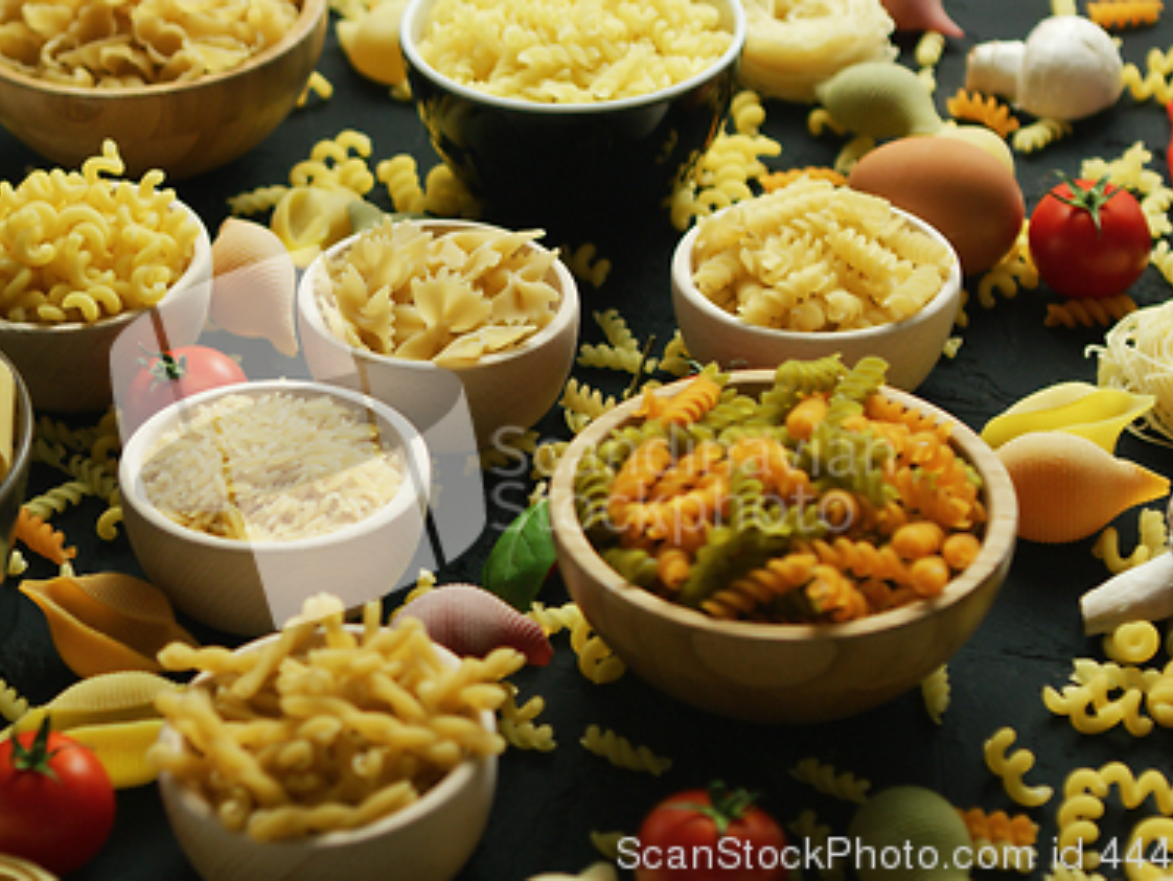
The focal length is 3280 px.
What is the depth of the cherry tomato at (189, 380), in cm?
132.0
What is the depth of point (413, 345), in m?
1.313
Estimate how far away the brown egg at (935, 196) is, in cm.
140.1
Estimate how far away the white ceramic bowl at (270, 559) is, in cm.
124.0
